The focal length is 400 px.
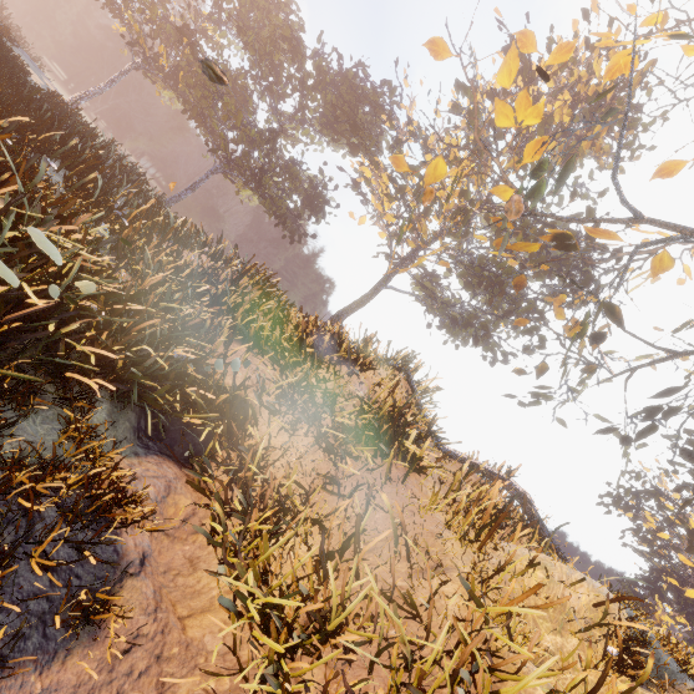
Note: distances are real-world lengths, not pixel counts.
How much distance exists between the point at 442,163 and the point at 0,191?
8115 millimetres

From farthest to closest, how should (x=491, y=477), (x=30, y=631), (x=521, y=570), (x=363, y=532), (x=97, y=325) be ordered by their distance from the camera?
(x=491, y=477) → (x=521, y=570) → (x=97, y=325) → (x=363, y=532) → (x=30, y=631)

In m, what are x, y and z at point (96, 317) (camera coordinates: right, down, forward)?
(-3.90, -0.45, 6.37)

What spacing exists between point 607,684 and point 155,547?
7213mm

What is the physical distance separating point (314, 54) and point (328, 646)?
3395 cm

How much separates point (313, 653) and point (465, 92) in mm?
25033

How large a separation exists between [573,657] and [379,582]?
354 centimetres

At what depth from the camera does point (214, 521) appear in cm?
597

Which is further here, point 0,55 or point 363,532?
point 0,55

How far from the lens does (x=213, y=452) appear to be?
691 cm

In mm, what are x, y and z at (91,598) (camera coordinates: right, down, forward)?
(-2546, 2523, 3988)

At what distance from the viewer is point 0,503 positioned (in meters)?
3.88

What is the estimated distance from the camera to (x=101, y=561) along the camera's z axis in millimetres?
4275

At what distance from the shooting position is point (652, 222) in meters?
9.12

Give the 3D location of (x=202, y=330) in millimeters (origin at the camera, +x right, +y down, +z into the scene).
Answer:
(-3178, -338, 8932)

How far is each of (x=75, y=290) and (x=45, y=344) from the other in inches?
37.1

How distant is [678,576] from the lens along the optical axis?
109ft

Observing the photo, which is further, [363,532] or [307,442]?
[307,442]

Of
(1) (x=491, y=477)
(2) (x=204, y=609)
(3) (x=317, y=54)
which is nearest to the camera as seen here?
(2) (x=204, y=609)

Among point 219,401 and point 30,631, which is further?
point 219,401

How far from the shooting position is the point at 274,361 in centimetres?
1018

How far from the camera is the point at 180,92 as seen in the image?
35.9 m

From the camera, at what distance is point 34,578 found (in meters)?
3.71
